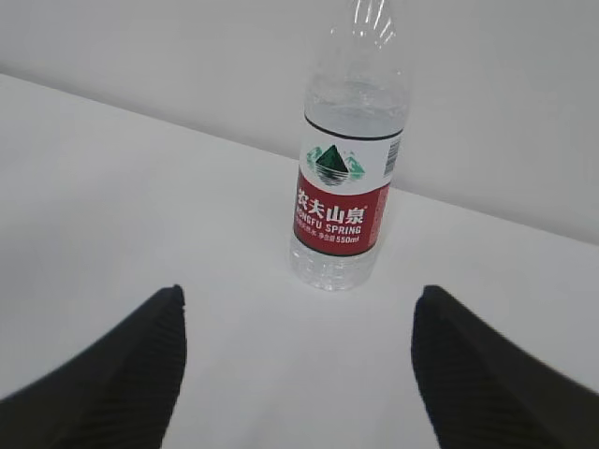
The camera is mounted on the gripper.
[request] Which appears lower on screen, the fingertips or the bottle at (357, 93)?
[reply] the fingertips
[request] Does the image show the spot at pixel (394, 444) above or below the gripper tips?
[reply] below
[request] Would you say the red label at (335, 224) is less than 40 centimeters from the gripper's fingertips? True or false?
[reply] true
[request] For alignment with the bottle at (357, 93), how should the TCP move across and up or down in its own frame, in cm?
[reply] right: 3.8 centimeters, up: 2.4 centimeters
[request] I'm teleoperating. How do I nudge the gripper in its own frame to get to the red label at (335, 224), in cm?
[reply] right: 2.8 centimeters, down: 6.1 centimeters, forward: 16.8 centimeters
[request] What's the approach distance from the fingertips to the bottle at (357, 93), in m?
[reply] 0.167 meters
